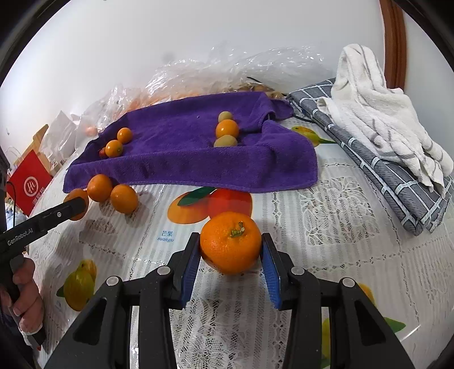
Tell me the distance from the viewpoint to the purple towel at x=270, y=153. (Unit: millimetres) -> 155 mm
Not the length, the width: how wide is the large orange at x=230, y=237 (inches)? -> 1.5 in
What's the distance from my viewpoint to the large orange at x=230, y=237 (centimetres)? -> 9.7 cm
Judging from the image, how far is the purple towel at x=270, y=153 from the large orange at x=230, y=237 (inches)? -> 3.6 in
